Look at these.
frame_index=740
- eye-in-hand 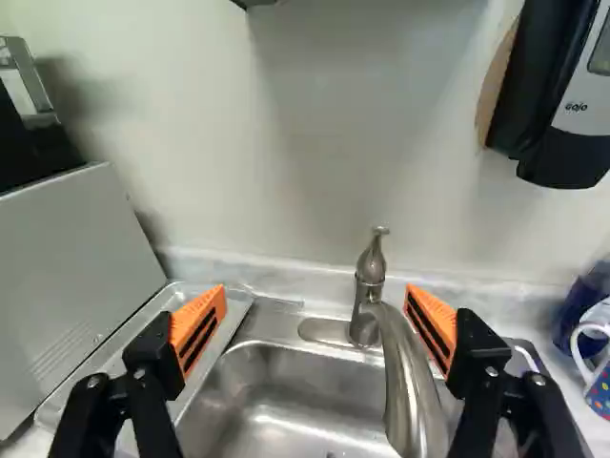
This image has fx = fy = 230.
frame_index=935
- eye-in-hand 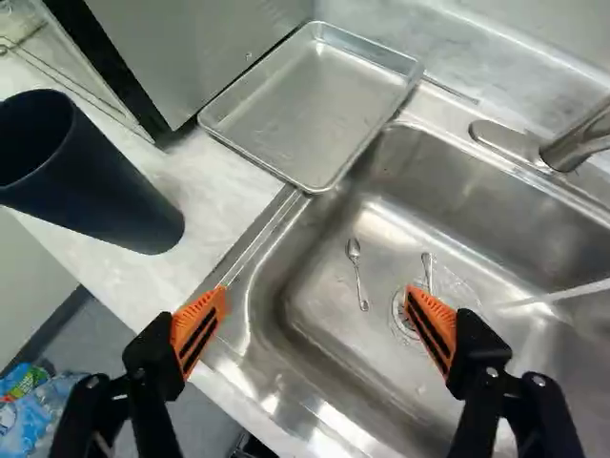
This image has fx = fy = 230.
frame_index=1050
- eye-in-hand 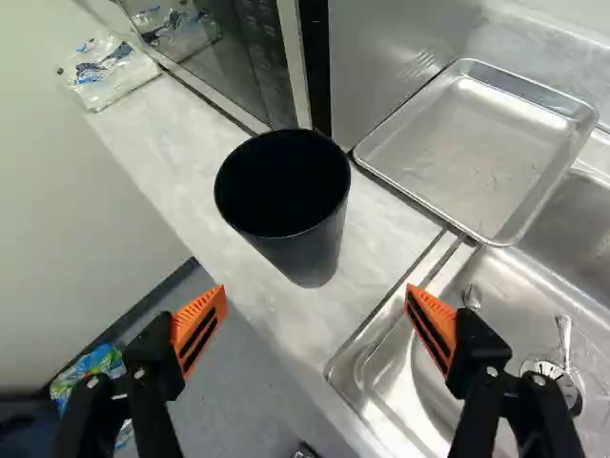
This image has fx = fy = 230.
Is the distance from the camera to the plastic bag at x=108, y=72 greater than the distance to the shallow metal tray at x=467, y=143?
Yes

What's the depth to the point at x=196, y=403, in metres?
0.960

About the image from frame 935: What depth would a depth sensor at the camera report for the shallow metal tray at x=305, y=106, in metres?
0.376

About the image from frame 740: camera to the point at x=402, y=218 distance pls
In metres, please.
0.412

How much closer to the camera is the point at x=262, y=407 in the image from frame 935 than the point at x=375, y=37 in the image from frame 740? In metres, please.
0.052

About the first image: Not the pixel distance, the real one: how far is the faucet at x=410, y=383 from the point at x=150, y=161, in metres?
0.572

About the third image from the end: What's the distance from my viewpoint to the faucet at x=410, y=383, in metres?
0.194

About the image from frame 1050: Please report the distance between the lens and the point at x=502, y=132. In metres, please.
0.352

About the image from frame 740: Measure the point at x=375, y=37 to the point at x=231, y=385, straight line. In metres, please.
0.611

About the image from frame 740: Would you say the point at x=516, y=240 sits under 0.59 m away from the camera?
Yes

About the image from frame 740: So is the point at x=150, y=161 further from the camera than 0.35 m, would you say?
Yes

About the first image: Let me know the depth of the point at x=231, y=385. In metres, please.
0.434

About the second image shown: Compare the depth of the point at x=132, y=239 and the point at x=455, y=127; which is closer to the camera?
point at x=132, y=239

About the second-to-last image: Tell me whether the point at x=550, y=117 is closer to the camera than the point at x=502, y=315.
Yes

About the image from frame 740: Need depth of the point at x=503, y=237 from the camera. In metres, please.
0.393

